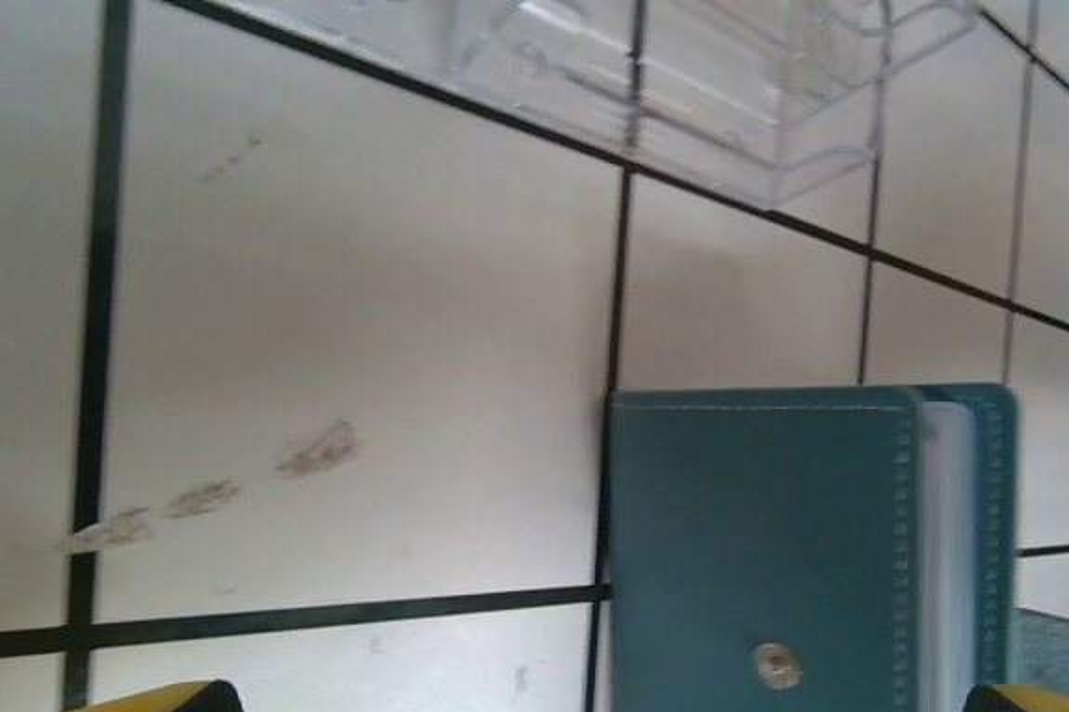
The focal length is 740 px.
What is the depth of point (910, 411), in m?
0.12
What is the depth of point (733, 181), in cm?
19.0
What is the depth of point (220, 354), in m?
0.12
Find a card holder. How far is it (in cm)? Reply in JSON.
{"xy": [811, 540], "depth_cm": 13.2}
